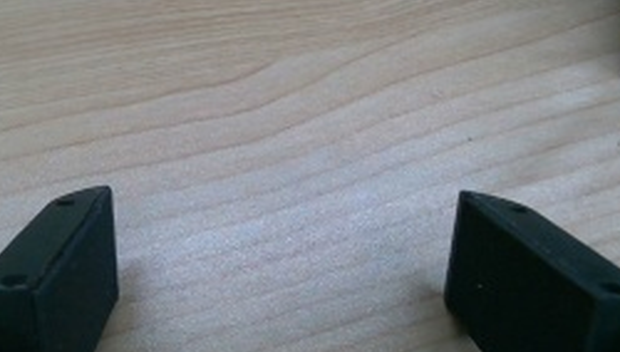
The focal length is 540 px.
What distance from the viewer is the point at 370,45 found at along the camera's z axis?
0.148 metres

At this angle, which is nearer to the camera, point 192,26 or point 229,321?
point 229,321

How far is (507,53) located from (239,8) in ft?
0.239

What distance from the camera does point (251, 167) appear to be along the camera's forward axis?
0.124 metres

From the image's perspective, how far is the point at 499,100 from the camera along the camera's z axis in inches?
5.67

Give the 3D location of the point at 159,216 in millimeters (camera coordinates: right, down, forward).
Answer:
(-33, 9, 115)

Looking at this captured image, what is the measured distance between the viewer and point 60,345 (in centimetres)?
6.6

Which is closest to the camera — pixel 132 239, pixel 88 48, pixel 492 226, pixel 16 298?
pixel 16 298

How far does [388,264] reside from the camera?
11.7 centimetres

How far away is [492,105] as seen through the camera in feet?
0.468

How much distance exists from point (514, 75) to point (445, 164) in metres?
0.036

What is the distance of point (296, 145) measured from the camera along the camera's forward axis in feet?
0.423

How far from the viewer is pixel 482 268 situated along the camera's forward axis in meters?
0.088

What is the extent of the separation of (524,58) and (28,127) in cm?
12.8

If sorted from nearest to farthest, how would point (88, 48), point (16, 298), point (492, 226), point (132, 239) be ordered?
point (16, 298) < point (492, 226) < point (132, 239) < point (88, 48)

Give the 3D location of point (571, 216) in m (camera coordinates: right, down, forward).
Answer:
(0.057, 0.009, 0.129)

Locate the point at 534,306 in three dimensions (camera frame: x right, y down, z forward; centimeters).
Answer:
(3.0, 1.8, 7.7)

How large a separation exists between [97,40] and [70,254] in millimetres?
86

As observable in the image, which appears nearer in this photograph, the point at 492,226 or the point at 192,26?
the point at 492,226

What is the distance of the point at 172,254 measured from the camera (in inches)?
4.36

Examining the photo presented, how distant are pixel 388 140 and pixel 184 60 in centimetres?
5.5

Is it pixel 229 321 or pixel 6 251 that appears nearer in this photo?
pixel 6 251

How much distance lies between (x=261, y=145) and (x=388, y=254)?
38mm
